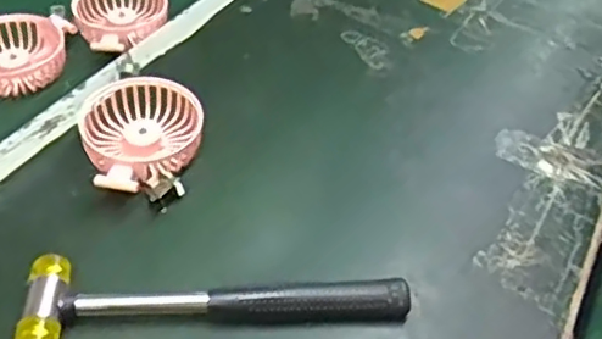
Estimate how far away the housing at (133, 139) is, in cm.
54.6
